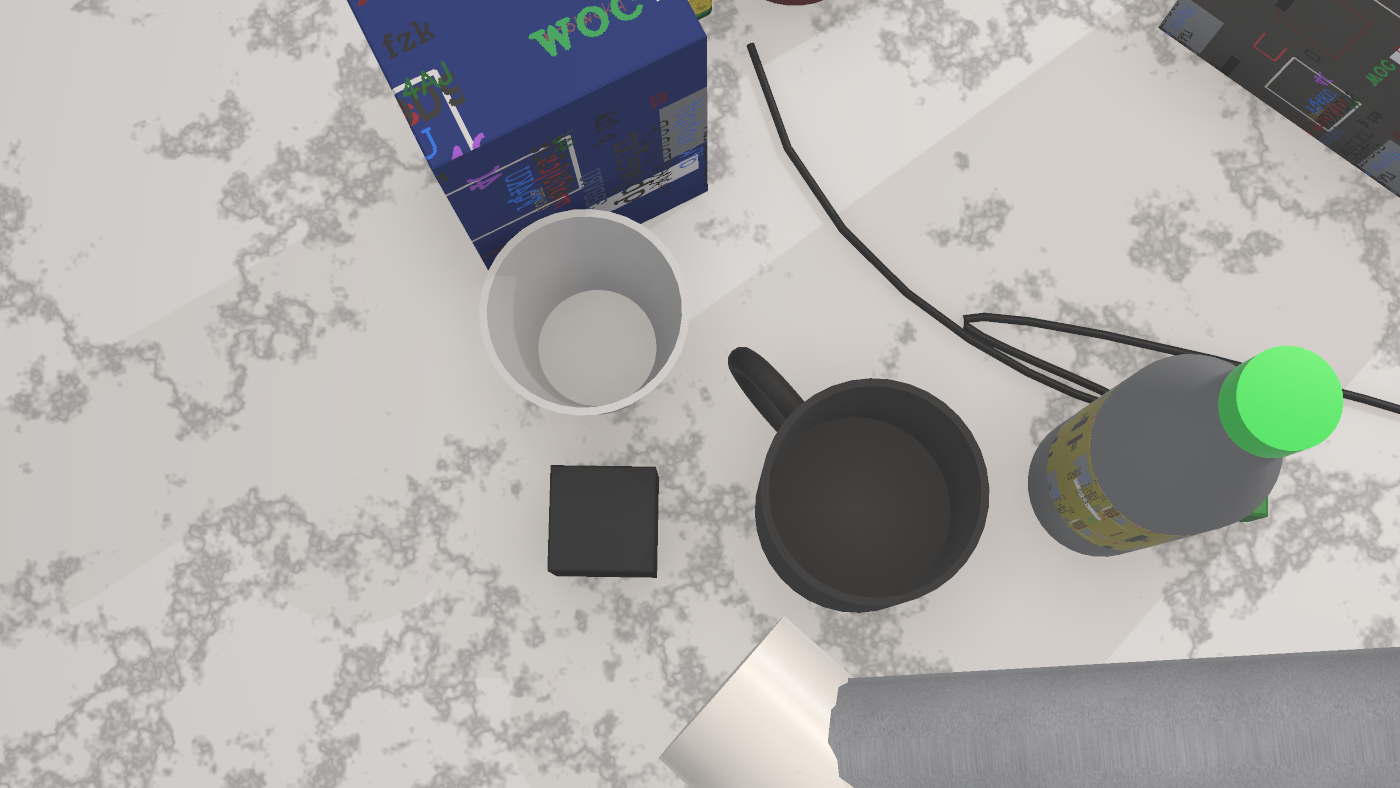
1. Give the depth of the mug seen at (x=863, y=488) relative to the camera.
About 27.2 inches.
2. By what amount is the cup seen at (x=584, y=312) deeper than the bottle seen at (x=1180, y=448)?
About 7.2 inches.
3. I want to know how far the mug seen at (x=863, y=488) is from the bottle seen at (x=1180, y=448).
About 7.5 inches.
4. From this vantage point, how far off is the spot at (x=440, y=549)?
About 27.2 inches.
5. Under 50 inches from the camera, the spot at (x=490, y=312)?
Yes.
6. Give me the range from the camera to the spot at (x=753, y=387).
About 26.4 inches.
7. Checking: how far is the spot at (x=629, y=538) from my camera right now?
About 25.6 inches.
8. What's the distance from my viewpoint to the spot at (x=1289, y=394)?
About 18.4 inches.
